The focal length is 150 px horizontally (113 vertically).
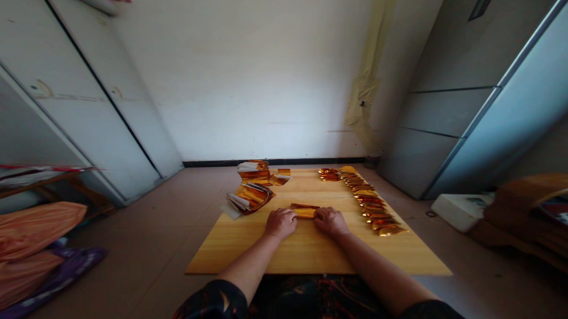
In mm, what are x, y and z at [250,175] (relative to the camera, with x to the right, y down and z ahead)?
(-165, 109, 760)

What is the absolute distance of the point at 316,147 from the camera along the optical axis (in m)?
1.815

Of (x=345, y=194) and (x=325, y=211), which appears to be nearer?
(x=325, y=211)

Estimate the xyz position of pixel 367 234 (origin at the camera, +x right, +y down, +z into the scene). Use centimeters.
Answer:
(23.9, 28.5, 41.7)

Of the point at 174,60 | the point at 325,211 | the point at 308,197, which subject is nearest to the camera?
the point at 325,211

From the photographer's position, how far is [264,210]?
1.782 ft

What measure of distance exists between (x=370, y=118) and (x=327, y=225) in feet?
5.559

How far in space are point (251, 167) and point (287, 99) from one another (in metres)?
1.267

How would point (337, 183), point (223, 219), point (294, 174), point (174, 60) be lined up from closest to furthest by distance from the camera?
point (223, 219) < point (337, 183) < point (294, 174) < point (174, 60)

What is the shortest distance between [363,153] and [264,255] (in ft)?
6.242

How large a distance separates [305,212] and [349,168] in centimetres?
45.5

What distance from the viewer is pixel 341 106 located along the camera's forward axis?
5.039 feet

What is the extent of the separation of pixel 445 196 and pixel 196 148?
247.0 centimetres

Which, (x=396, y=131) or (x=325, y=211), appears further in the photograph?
(x=396, y=131)

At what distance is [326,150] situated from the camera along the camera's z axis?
183.5cm

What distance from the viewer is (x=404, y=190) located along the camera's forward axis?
1.337m

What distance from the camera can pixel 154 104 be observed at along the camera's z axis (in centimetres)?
156.7

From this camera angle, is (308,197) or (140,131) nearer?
(308,197)

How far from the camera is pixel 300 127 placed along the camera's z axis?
171.8 centimetres

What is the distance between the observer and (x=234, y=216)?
510 mm

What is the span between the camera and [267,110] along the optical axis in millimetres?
1643

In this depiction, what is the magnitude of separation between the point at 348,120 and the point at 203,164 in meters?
1.953

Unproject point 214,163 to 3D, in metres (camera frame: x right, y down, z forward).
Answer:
(-0.925, 0.076, 2.031)
